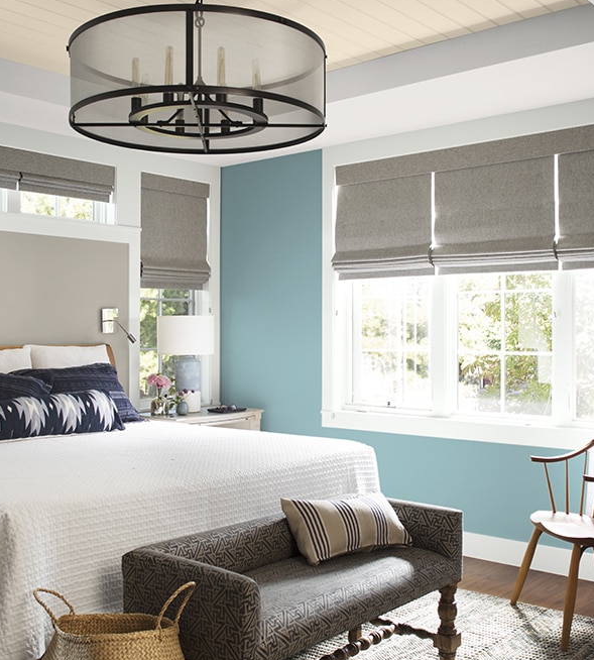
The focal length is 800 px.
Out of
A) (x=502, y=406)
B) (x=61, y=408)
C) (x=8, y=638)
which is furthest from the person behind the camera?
(x=502, y=406)

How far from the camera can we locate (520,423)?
4573 mm

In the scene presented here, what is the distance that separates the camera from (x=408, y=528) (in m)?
3.14

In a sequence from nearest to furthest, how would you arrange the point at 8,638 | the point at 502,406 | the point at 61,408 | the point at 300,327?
the point at 8,638
the point at 61,408
the point at 502,406
the point at 300,327

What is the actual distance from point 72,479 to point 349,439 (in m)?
2.69

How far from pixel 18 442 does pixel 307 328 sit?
2328mm

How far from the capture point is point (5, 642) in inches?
92.1

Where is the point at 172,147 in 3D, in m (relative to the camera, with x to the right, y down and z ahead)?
(-0.50, -0.73, 3.23)

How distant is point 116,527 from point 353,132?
3.13 meters

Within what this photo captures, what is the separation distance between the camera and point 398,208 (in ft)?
16.5

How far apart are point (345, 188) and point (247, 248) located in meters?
0.94

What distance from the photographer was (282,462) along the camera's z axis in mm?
3372

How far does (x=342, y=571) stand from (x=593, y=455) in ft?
5.94

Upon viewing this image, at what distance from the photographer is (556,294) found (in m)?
4.44

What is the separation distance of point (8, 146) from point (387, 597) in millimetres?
3485

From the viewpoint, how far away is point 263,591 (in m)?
2.53

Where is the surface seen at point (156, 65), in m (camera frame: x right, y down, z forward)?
(-0.45, -0.85, 2.58)

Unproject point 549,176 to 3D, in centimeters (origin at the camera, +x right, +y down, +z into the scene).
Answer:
(138, -84, 441)

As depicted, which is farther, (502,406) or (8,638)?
(502,406)

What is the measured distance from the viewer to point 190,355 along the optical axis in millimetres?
5872

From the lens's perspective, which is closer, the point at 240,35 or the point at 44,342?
the point at 240,35

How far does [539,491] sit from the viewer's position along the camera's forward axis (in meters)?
4.40

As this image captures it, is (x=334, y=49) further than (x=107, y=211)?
No
